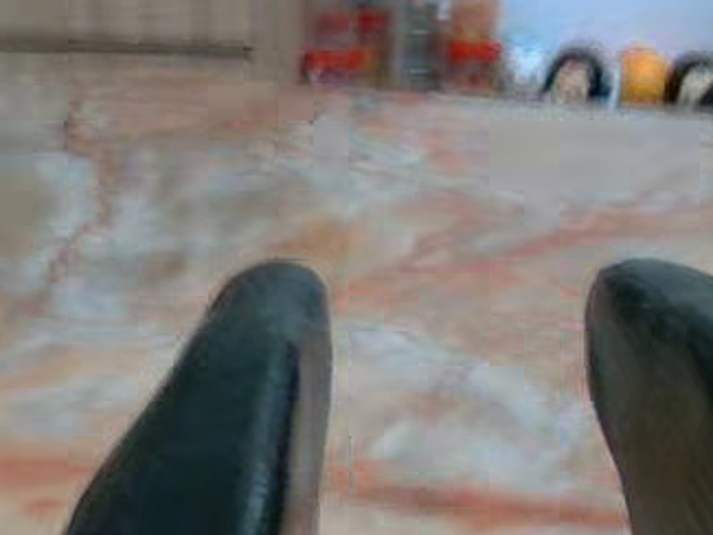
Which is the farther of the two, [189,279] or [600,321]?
[189,279]

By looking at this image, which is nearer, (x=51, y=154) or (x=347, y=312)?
(x=347, y=312)

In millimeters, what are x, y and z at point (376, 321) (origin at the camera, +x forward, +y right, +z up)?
(447, 10, -28)

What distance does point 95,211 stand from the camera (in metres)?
0.599

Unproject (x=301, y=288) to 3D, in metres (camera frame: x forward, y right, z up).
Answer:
(0.091, -0.006, -0.002)

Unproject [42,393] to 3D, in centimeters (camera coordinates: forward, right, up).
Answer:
(36.9, -13.2, -5.3)

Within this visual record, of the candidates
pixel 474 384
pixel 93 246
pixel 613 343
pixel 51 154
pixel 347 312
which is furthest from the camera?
pixel 51 154

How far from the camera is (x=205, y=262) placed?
0.514 m

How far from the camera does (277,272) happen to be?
0.306 feet

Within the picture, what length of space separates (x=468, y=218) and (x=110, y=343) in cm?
27.8

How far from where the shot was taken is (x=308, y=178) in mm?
683

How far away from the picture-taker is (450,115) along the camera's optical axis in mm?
924

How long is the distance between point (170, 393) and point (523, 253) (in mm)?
488

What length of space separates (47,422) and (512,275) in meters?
0.272

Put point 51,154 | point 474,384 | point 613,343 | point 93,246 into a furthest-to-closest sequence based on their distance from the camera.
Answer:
point 51,154 → point 93,246 → point 474,384 → point 613,343

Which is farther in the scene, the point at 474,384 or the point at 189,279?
the point at 189,279

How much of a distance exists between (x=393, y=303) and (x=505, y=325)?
0.060 meters

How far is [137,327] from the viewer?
1.411 feet

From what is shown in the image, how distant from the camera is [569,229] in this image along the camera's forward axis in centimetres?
59.2

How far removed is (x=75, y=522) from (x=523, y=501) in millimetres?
262

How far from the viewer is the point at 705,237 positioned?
581mm

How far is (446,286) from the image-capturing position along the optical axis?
19.43 inches
